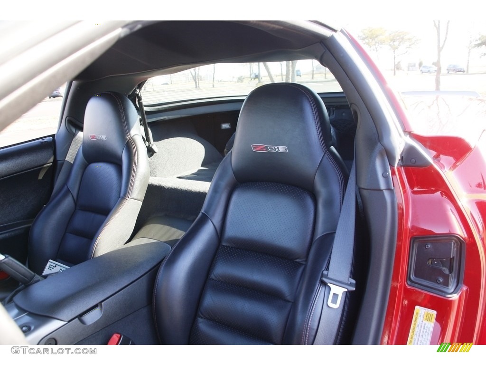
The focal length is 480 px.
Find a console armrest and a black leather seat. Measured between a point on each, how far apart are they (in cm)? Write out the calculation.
Console armrest: at (90, 281), depth ≈ 119.7 cm
Black leather seat: at (258, 231), depth ≈ 125.3 cm
Gap across the image ≈ 44.1 cm
Depth gap = 125.3 - 119.7 = 5.6 cm
Distance = √(gap across the image² + depth gap²) = √(44.1² + 5.6²) = 44.5 cm
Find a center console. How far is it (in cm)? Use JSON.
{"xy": [94, 300], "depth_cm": 115.5}
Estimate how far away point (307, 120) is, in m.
1.169
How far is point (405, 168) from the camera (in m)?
1.013
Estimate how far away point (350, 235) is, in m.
1.059
